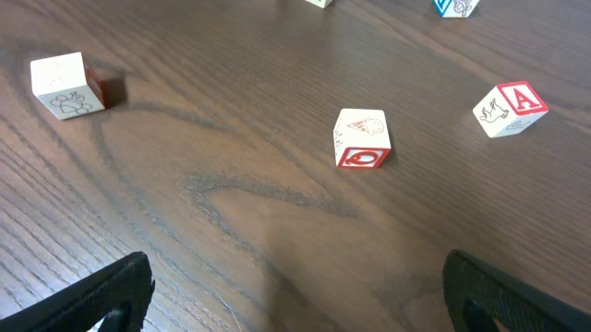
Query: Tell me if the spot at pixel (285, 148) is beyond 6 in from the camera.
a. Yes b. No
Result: a
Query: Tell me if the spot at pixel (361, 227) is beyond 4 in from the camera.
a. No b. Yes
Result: b
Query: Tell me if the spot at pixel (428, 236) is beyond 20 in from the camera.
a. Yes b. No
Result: b
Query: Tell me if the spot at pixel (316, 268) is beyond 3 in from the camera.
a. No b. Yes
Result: b
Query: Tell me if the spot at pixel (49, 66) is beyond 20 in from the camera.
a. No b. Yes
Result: a
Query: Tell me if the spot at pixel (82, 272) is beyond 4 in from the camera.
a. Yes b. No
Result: a
